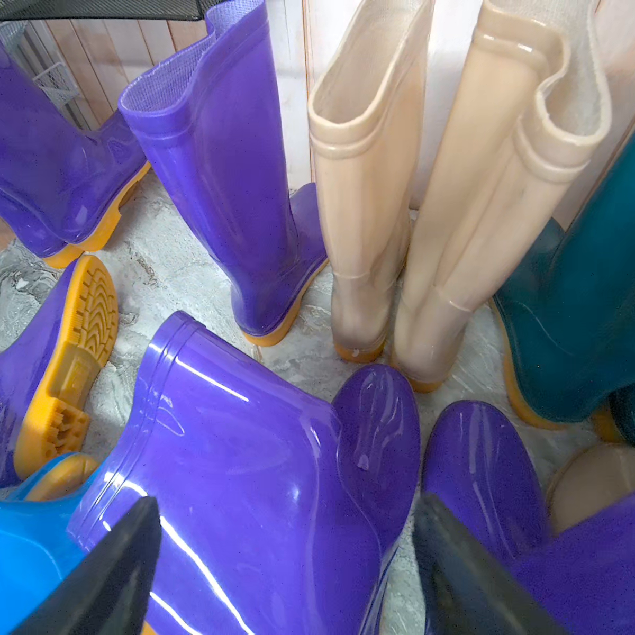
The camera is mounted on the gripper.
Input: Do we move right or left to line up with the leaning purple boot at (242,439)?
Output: Left
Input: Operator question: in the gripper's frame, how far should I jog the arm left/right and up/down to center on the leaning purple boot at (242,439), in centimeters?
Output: Left by 2.8 cm, down by 6.2 cm
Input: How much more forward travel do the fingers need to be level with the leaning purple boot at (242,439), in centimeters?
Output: 8.8 cm
